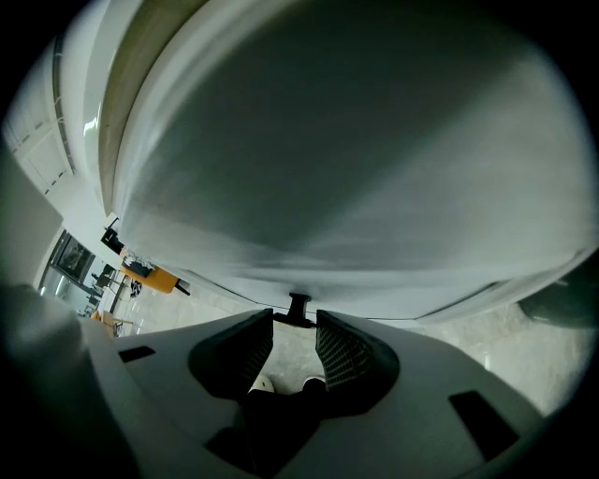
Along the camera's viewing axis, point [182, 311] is 91 cm out.
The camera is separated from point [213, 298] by 84 cm.
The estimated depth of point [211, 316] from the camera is 78 cm.
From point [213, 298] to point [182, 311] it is 43 cm.
